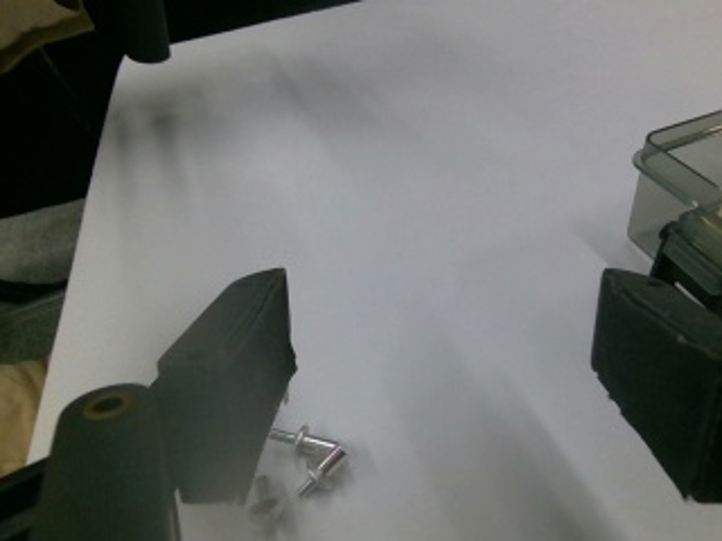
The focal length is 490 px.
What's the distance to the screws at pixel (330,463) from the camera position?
13.4 cm.

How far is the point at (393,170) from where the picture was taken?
23.2 cm.

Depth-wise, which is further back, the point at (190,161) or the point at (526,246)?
The point at (190,161).

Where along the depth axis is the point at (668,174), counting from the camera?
13.8 cm.

